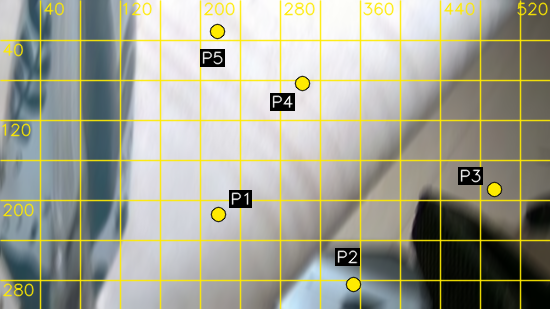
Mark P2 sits 0.762m from the camera.
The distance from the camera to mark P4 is 0.236m.
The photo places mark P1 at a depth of 0.204m.
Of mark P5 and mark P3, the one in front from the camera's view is mark P5.
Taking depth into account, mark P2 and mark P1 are 0.587m apart.
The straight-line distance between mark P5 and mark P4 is 0.037m.
